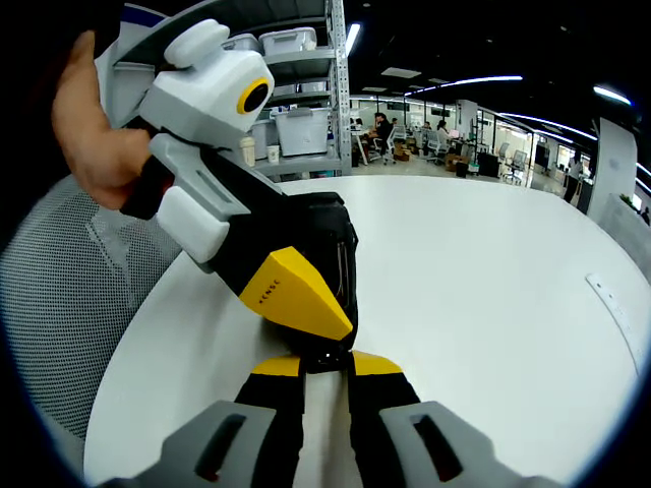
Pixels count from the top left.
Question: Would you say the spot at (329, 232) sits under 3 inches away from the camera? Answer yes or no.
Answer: no

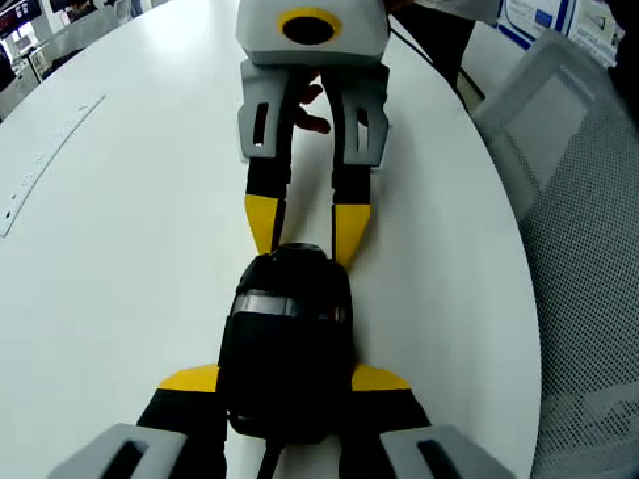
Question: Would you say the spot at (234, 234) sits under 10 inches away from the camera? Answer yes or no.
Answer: yes

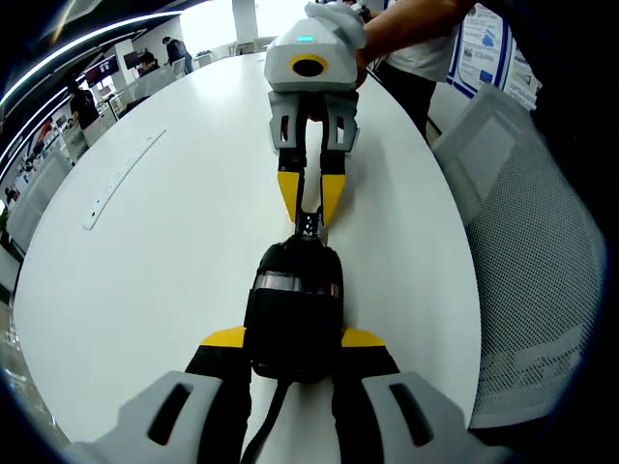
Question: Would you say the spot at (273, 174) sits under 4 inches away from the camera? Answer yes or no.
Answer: no

